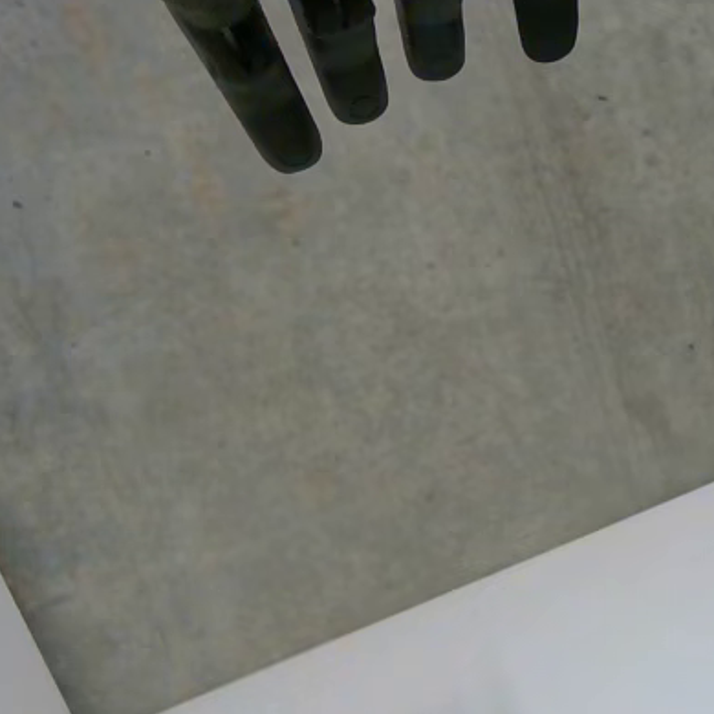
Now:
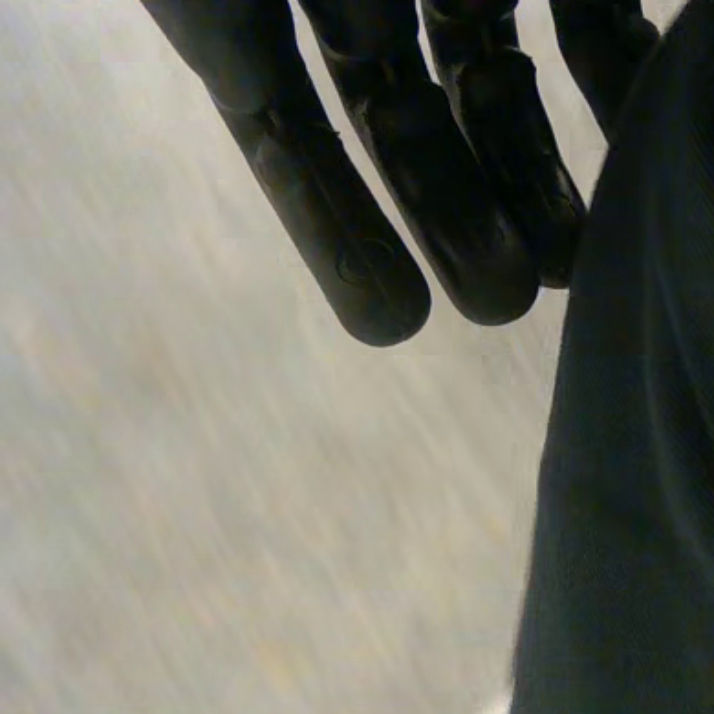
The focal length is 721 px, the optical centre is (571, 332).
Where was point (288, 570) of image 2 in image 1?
[339, 412]
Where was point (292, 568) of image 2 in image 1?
[342, 412]
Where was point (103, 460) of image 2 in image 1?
[214, 273]
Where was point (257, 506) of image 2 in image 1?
[329, 352]
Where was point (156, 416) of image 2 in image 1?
[267, 250]
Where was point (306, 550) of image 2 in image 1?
[359, 401]
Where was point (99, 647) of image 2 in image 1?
[175, 425]
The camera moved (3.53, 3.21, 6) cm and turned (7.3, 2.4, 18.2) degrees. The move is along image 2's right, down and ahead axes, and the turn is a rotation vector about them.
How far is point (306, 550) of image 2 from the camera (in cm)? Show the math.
Same point in image 1: (359, 401)
Lens distortion: small
With the camera's turn undone = (359, 401) rotated by (-7.3, -2.4, -18.2) degrees = (369, 566)
Parallax in x = 369 - 306 = 63 px
Pixels from centre = 369 - 571 = -202 px
Depth = (focal length * move right - pixels from centre * move ahead) / parallax = (721 * 3.53 - (-202) * 6) / 63 = (2545.13 - (-1212)) / 63 = 3757.13 / 63 = 59.6 cm
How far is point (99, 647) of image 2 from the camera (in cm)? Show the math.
Same point in image 1: (175, 425)
Lens distortion: small
With the camera's turn undone = (175, 425) rotated by (-7.3, -2.4, -18.2) degrees = (187, 655)
Parallax in x = 187 - 99 = 88 px
Pixels from centre = 187 - 571 = -384 px
Depth = (focal length * move right - pixels from centre * move ahead) / parallax = (721 * 3.53 - (-384) * 6) / 88 = (2545.13 - (-2304)) / 88 = 4849.13 / 88 = 55.1 cm
